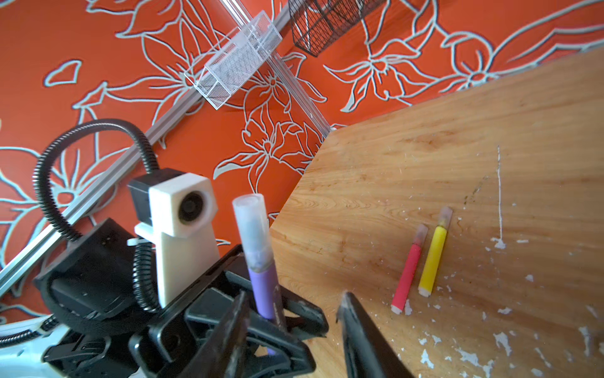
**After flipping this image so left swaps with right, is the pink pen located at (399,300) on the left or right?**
left

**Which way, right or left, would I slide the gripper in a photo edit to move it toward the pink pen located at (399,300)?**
right

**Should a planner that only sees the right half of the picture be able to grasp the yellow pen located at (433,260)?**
yes

